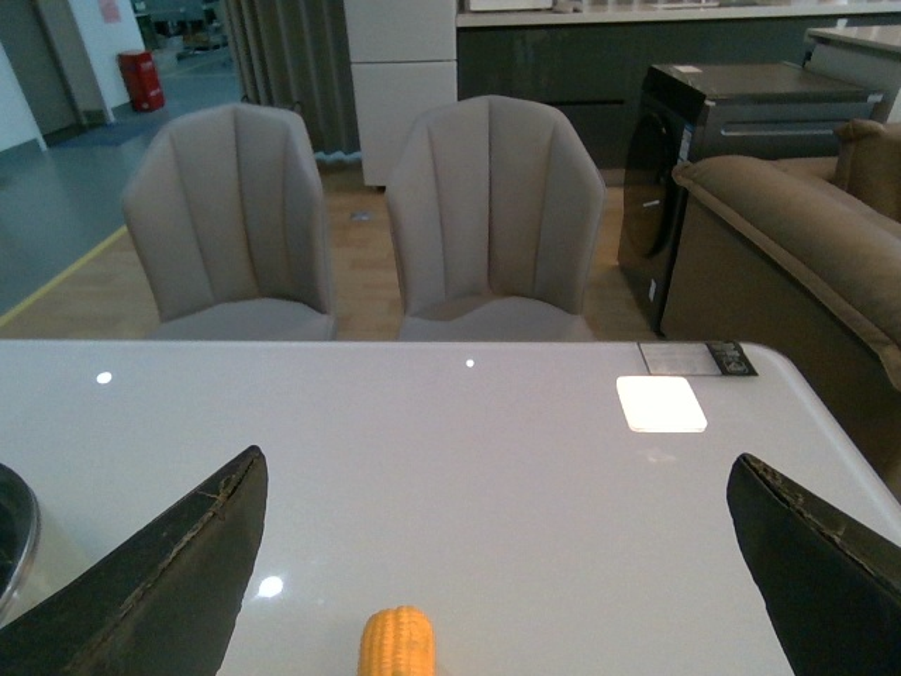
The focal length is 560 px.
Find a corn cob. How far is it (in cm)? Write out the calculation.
Position in the image: (399, 640)
Edge pixels: (361, 640), (434, 640)
Apparent size = 434 - 361 = 73 px
Physical size: about 5.0 cm
Depth = focal length * physical size / apparent size = 560 * 5.0 / 73 = 38.4 cm
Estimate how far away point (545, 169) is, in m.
1.17
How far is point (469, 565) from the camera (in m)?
0.49
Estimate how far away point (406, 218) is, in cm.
119.2
